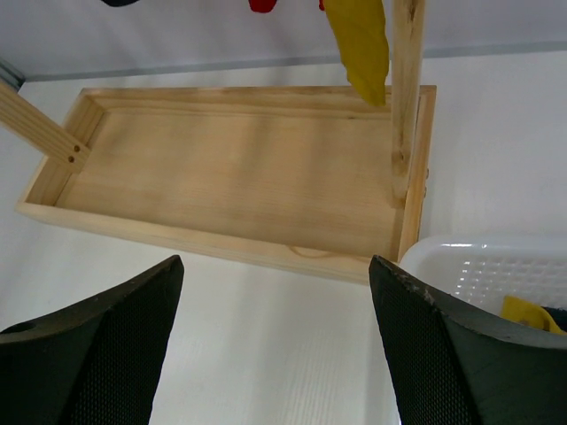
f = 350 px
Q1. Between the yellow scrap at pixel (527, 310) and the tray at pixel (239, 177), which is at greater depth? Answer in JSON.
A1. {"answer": "tray"}

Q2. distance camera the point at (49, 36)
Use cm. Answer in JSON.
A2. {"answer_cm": 65.9}

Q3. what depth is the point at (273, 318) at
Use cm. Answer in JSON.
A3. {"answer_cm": 39.0}

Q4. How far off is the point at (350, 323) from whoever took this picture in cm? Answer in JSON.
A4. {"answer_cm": 36.6}

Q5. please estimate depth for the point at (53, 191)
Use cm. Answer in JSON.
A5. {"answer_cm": 55.5}

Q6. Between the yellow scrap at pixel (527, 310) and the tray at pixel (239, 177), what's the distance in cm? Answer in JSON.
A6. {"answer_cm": 35.4}

